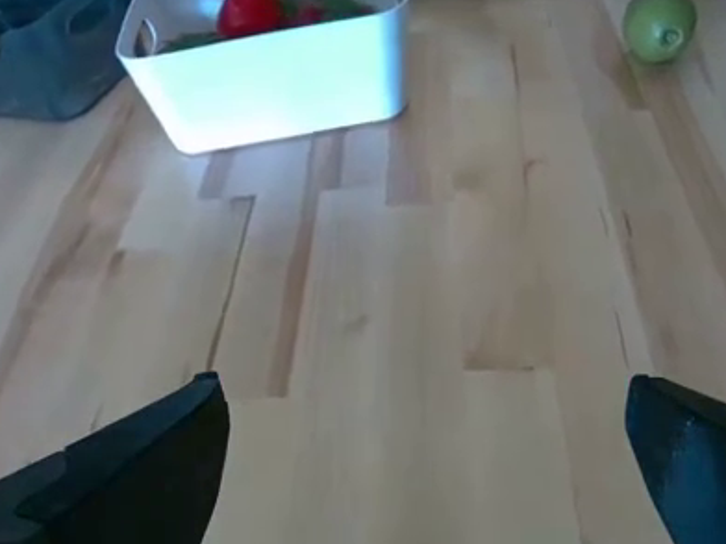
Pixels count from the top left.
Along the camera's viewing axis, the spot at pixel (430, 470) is 26 cm out.
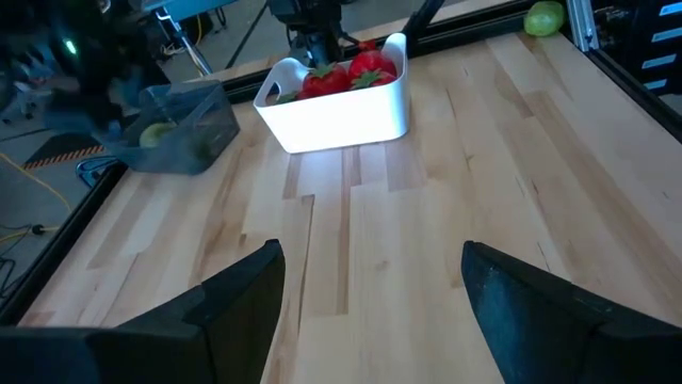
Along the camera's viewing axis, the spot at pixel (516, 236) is 30 cm out.
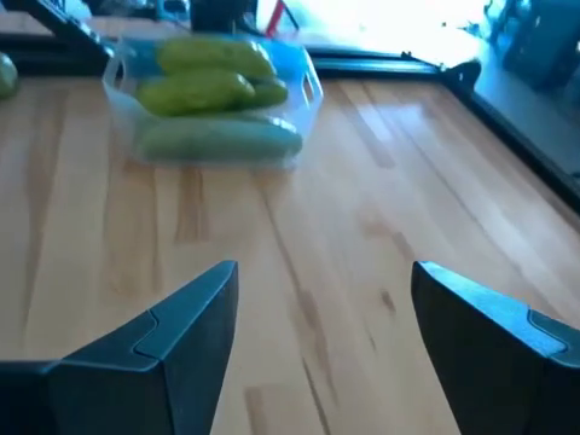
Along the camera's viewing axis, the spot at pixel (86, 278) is 29 cm out.
